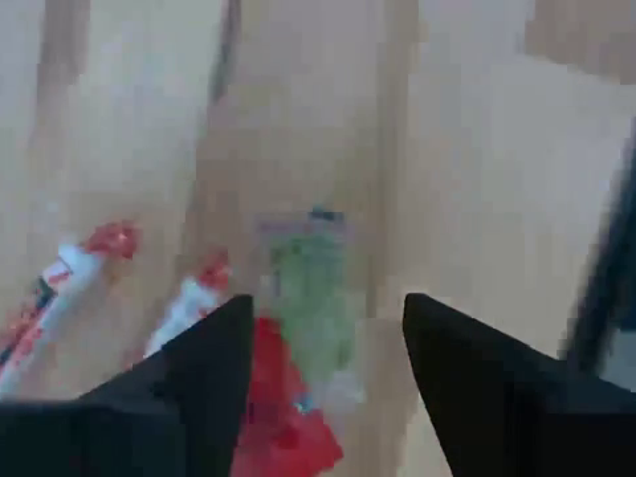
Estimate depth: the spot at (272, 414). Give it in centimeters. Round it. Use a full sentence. The spot at (272, 414) appears at a camera distance of 14 centimeters.
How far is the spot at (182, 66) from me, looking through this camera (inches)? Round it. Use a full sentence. Along the camera's viewing axis, the spot at (182, 66) is 5 inches out.
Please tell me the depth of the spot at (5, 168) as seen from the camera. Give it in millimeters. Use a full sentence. The spot at (5, 168) lies at roughly 108 millimeters from the camera.
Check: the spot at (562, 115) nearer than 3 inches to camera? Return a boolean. False
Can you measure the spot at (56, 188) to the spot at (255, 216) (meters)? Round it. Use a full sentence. The spot at (56, 188) and the spot at (255, 216) are 0.06 meters apart.
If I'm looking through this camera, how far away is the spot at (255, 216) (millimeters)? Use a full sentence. From the lens, the spot at (255, 216) is about 130 millimeters away.
